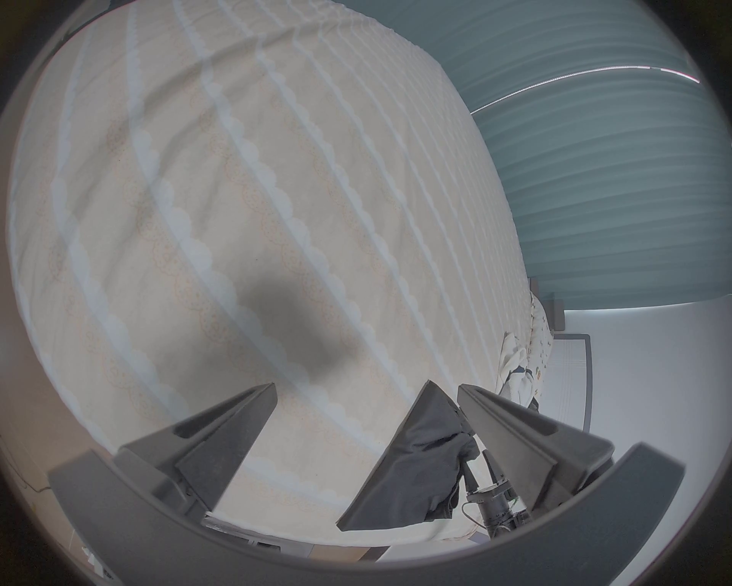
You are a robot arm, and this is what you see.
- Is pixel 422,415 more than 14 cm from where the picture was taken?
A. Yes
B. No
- A
